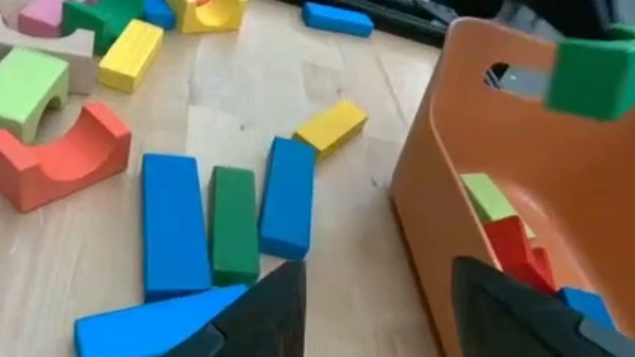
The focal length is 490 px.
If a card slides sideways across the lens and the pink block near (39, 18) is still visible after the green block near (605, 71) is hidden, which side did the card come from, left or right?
right
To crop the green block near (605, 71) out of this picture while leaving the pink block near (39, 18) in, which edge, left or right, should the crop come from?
right
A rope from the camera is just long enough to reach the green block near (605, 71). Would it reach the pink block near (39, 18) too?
no
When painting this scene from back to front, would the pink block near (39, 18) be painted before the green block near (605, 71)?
yes
